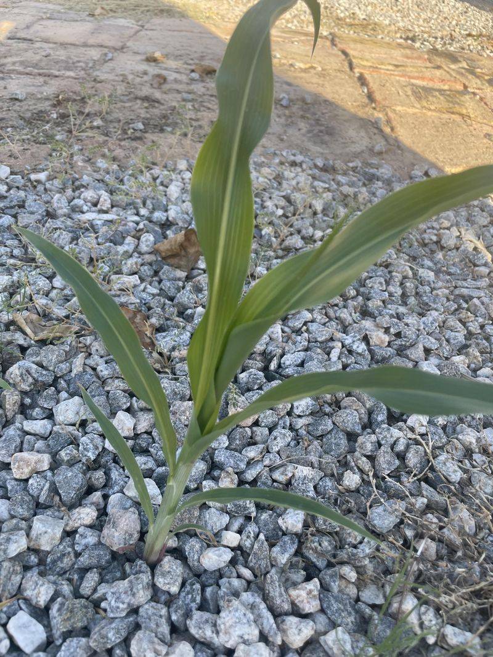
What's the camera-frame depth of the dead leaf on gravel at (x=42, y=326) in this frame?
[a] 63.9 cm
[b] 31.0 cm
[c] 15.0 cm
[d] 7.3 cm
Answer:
[a] 63.9 cm
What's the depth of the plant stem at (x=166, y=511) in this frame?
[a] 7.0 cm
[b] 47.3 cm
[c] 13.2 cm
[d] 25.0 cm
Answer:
[b] 47.3 cm
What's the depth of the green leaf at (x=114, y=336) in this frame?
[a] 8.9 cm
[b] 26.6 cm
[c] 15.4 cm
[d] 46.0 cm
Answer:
[d] 46.0 cm
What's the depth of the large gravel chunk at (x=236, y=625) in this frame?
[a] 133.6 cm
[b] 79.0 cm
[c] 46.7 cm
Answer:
[c] 46.7 cm
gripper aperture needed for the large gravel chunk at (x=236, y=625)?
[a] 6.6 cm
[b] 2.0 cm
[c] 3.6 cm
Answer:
[b] 2.0 cm
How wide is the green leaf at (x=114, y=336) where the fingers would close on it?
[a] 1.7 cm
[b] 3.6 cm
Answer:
[a] 1.7 cm
